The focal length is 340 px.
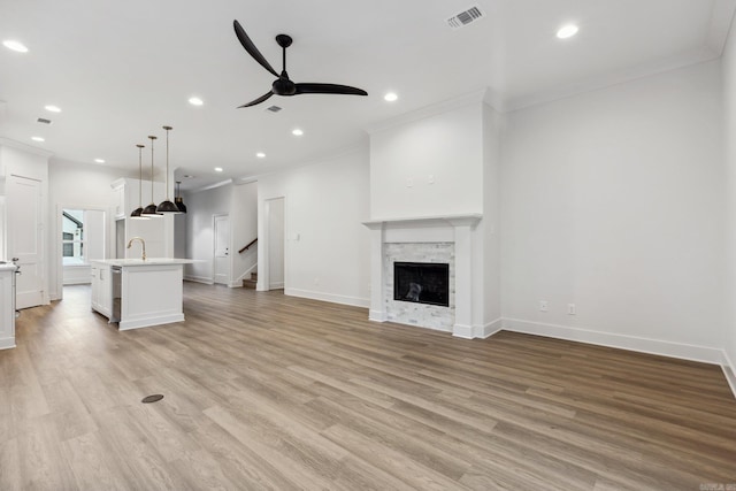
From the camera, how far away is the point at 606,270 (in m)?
3.93

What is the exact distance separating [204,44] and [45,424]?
327 centimetres

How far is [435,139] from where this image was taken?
469 centimetres

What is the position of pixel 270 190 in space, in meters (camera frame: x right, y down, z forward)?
(-2.38, -1.35, 8.41)

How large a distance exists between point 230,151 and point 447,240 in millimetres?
4801

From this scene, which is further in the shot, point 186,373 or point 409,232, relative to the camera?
point 409,232

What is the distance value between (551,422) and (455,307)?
2233 millimetres

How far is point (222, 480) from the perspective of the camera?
1699mm

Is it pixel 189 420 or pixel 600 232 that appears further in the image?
pixel 600 232

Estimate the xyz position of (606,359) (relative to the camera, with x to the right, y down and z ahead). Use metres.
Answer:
(2.42, 1.16, 3.48)

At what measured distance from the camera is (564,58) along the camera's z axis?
351 centimetres

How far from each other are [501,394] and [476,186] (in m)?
2.54

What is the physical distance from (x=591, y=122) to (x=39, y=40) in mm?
5718

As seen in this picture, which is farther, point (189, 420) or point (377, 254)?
point (377, 254)

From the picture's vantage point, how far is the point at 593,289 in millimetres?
4008

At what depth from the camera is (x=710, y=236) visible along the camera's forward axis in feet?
11.1

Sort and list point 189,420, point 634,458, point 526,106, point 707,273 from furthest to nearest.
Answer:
1. point 526,106
2. point 707,273
3. point 189,420
4. point 634,458

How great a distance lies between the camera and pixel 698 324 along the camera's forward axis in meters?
3.43

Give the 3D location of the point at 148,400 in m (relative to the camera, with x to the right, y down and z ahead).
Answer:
(-1.63, 1.16, 2.56)

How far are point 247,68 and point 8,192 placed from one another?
19.0 ft

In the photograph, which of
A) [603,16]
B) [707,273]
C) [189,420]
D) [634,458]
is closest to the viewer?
[634,458]

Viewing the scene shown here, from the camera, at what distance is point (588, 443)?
2.02 m

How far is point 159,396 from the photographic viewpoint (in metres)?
2.64
